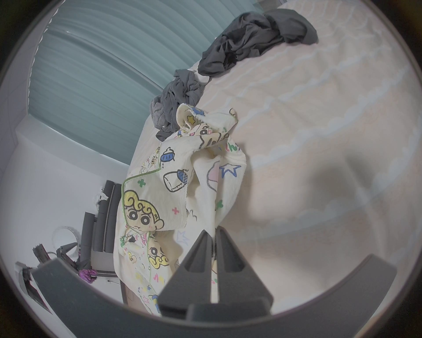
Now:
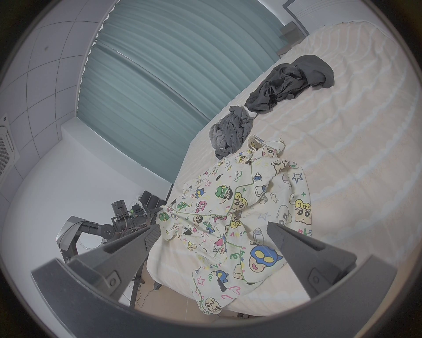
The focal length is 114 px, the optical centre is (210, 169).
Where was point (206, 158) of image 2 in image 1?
[152, 139]
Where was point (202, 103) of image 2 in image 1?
[157, 74]
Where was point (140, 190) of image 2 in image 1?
[102, 180]
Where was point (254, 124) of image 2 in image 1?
[205, 92]
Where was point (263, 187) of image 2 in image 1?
moved
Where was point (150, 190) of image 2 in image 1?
[113, 179]
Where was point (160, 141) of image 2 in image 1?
[114, 122]
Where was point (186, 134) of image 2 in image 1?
[143, 111]
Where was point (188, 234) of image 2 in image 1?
[131, 243]
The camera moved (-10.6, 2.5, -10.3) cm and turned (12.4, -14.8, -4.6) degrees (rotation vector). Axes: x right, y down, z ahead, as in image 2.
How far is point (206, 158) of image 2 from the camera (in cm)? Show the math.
In image 1: (152, 139)
Lens distortion: too large to triangulate
Estimated depth ~ 68.6 cm
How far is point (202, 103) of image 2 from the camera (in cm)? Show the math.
In image 1: (157, 74)
Lens distortion: too large to triangulate
Estimated depth ~ 140.8 cm
